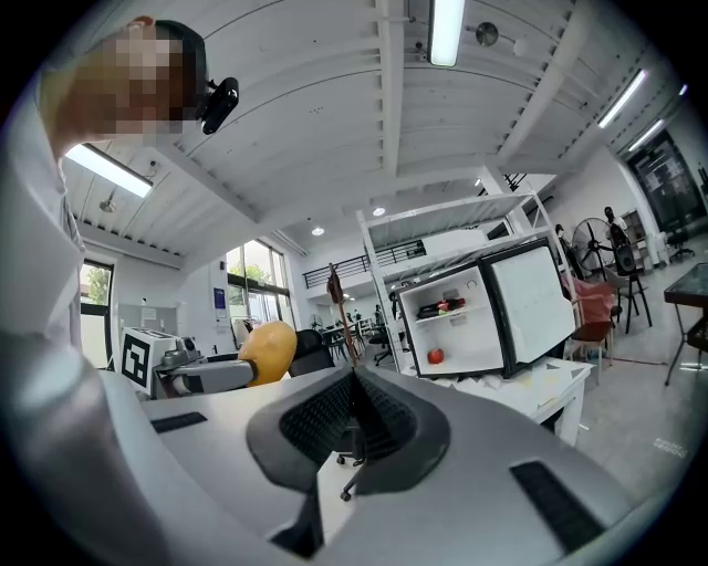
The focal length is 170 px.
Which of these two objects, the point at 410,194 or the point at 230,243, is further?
the point at 410,194

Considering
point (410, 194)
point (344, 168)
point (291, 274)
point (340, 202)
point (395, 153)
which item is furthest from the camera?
point (291, 274)

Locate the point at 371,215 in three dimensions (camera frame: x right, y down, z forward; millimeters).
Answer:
(595, -2410, 5645)

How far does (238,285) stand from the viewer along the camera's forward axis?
3.89 meters

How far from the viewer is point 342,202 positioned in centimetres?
203.1

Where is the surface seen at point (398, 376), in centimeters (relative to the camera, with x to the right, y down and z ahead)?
(2.7, 5.6, 9.0)

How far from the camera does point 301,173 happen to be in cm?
167.7

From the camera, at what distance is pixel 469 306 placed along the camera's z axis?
2.293 ft

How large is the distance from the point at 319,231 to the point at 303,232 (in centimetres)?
59.4

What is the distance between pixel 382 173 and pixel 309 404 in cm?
239.5

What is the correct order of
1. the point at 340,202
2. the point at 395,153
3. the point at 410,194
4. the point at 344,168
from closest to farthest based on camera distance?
the point at 395,153, the point at 344,168, the point at 340,202, the point at 410,194

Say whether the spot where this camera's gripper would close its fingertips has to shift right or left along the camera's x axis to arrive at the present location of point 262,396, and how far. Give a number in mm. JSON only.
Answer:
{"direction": "left", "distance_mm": 34}

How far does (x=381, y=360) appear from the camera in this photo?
8.613ft

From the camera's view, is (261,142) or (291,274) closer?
(261,142)

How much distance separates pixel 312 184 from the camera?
1.90 m

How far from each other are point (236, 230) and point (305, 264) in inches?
197.59

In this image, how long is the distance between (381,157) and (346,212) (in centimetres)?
391.9

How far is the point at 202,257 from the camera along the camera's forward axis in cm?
219.3

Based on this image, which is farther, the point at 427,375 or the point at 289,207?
the point at 289,207

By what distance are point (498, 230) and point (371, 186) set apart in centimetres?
375.5

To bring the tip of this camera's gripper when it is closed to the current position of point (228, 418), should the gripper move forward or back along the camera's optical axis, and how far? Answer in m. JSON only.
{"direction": "back", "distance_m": 0.067}

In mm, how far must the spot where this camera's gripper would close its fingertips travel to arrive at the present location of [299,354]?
1181

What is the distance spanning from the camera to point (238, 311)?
3.70m

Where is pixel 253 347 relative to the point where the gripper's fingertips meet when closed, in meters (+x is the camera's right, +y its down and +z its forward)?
(-0.109, 0.022, 0.063)

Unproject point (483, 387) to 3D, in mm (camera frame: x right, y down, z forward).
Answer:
(493, 398, 479)

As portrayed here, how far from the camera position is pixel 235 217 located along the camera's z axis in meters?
1.99

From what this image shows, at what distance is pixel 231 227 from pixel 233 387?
8.830 ft
